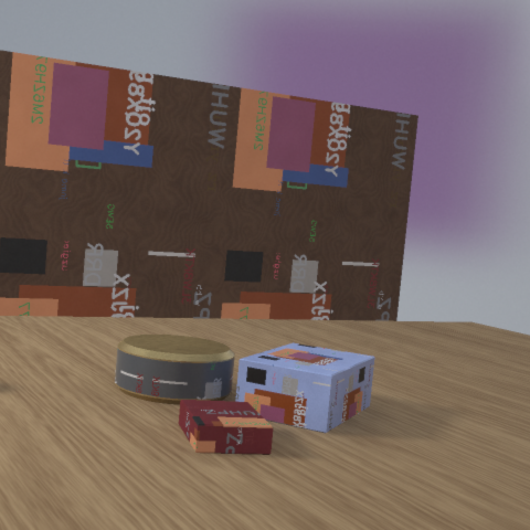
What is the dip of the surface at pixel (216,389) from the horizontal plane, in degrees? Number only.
90
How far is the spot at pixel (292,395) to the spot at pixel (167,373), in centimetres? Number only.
8.6
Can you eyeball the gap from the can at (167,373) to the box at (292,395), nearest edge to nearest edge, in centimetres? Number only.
1.9
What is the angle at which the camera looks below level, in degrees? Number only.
4
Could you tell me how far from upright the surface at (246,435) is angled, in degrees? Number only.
0
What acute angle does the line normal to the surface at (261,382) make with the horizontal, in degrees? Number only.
0
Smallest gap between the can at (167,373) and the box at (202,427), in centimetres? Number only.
4.7
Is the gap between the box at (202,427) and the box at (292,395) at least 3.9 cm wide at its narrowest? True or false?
False
